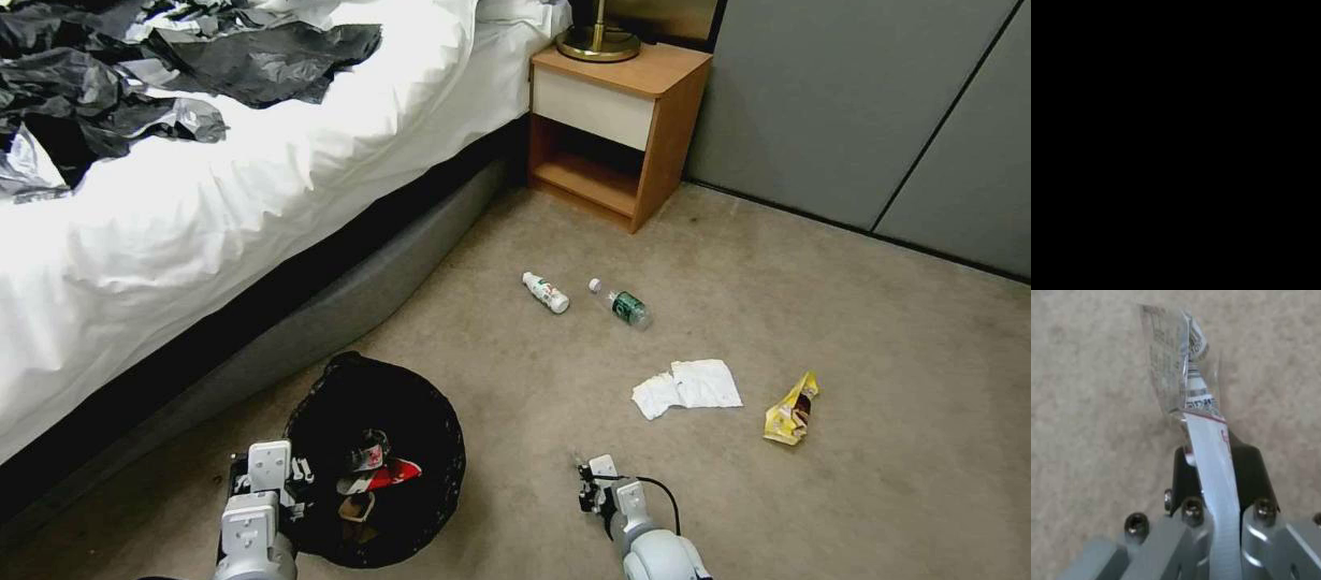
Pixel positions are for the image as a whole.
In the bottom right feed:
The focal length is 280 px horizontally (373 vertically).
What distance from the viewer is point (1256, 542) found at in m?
0.086

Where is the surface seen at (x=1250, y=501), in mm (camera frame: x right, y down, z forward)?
(27, 18, 100)

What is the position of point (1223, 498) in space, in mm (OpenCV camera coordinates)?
(18, 18, 101)

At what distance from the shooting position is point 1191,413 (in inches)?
4.75

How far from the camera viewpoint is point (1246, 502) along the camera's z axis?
10.0 centimetres

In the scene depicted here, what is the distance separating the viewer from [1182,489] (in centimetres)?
10.6

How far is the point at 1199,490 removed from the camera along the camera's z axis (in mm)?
104

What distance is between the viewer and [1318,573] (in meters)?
0.063

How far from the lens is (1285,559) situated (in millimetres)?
77

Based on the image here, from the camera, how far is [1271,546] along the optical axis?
8.4 cm

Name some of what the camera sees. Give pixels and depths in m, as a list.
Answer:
- wrapper (1182, 373): 0.132 m
